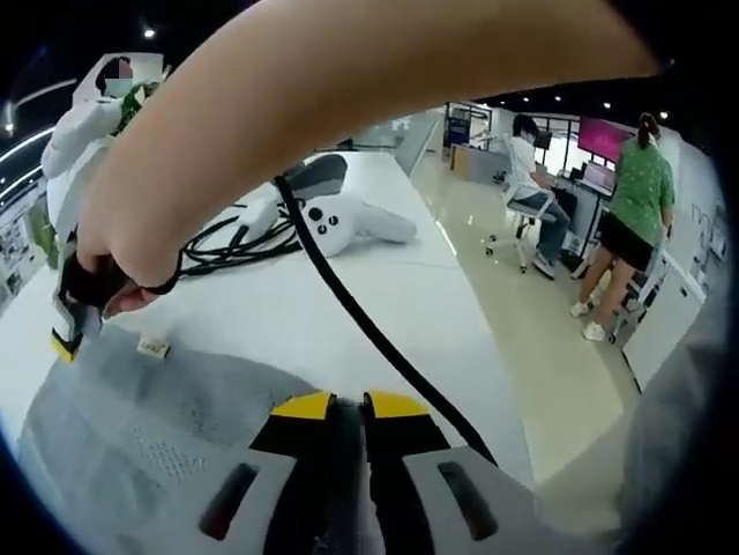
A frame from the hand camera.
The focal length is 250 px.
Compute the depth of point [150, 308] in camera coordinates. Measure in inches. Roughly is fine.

~7 in

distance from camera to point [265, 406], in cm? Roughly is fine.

~12 cm

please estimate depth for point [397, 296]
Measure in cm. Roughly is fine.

~21 cm

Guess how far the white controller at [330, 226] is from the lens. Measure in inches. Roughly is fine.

~10 in

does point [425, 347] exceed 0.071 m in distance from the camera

yes

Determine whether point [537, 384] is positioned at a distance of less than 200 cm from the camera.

yes

